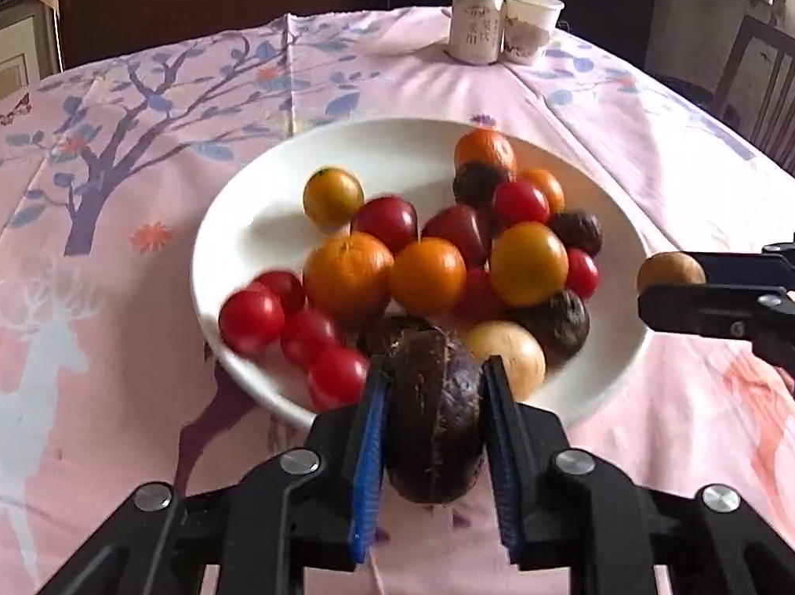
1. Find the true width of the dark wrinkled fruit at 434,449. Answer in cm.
Best guess: 2.0 cm.
